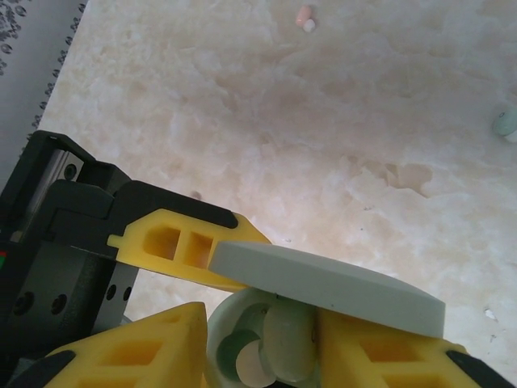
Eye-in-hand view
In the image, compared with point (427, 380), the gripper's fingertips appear higher.
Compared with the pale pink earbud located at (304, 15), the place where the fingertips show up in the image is lower.
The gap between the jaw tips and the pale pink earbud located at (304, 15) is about 33.1 cm.
